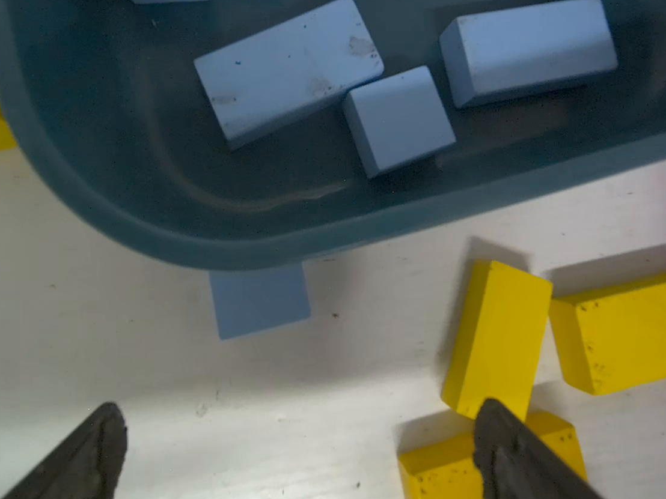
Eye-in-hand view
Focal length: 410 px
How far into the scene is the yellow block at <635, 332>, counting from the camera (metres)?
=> Depth: 0.142 metres.
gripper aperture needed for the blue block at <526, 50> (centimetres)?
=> Best guess: 3.0 centimetres.
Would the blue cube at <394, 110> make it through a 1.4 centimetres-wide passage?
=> No
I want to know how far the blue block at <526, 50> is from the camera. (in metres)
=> Roughly 0.149 metres.
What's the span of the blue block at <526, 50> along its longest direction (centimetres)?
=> I'd say 6.3 centimetres.
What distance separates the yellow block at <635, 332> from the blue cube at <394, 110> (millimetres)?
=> I get 112 millimetres.
